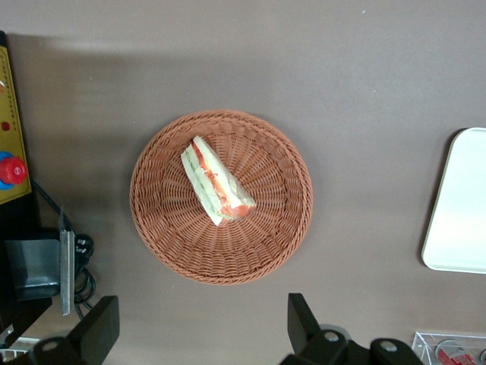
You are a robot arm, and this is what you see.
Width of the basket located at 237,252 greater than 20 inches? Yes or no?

No.

